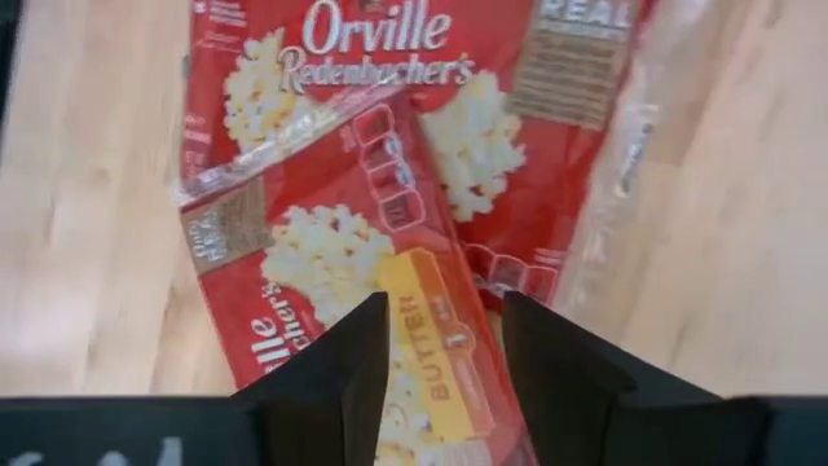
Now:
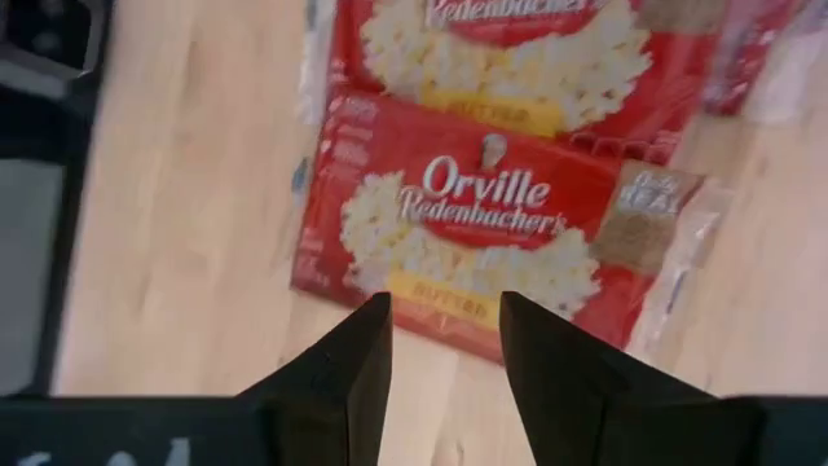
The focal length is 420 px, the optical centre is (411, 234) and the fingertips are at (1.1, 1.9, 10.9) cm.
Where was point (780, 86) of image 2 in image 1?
out of view
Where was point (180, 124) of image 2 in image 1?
[91, 27]
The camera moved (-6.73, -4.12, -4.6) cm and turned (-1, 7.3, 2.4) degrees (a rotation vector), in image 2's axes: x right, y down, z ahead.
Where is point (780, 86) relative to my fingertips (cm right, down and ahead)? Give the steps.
Same point in image 1: out of view, so can't triangulate
Estimated depth ≈ 17.4 cm
Right of the camera ≈ 15.5 cm
Down from the camera ≈ -6.3 cm
Offset = (right, down, depth) - fingertips = (15.5, -6.3, 17.4) - (1.1, 1.9, 10.9) = (14.4, -8.2, 6.5) cm
Between the fingers? no
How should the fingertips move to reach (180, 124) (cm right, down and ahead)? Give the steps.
Same point in image 1: (91, 27)
Lens distortion: small
Without the rotation = (91, 27) rotated by (1, -7.3, -2.4) degrees = (-17, 9)
Shift in x = -17 - 180 = -197 px
Pixels from centre = -17 - 411 = -428 px
Depth = (focal length × move right - pixels from centre × move ahead) / shift = (420 × (-6.73) - (-428) × (-4.6)) / (-197) = (-2826.6 - 1968.8) / (-197) = -4795.4 / (-197) = 24.3 cm
Right of the camera = (x - centre x) × depth / focal length = (180 - 411) × 24.3 / 420 = -13.4 cm
Down from the camera = (y - centre y) × depth / focal length = (124 - 234) × 24.3 / 420 = -6.4 cm
Offset = (right, down, depth) - fingertips = (-13.4, -6.4, 24.3) - (1.1, 1.9, 10.9) = (-14.5, -8.3, 13.4) cm
Between the fingers? no
